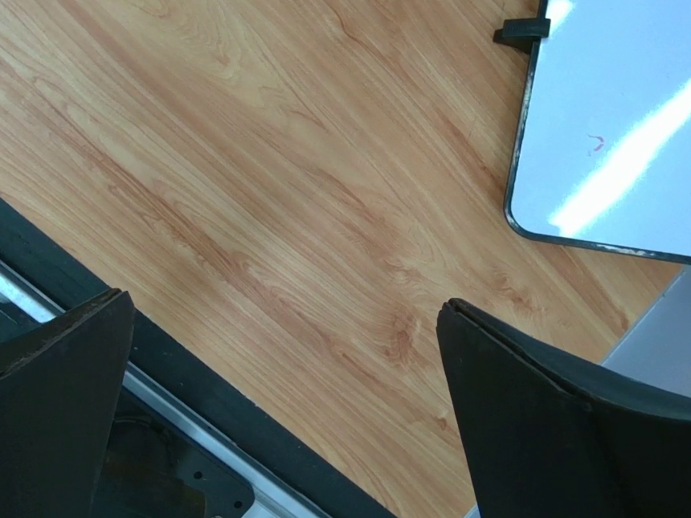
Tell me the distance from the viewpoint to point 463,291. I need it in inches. 17.0 inches.
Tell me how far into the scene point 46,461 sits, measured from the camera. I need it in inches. 3.6 inches.
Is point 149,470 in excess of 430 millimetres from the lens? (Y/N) N.
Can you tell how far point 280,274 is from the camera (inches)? 15.1 inches.
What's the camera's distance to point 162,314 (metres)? 0.363 metres.
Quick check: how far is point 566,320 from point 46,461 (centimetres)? 44.5 centimetres.
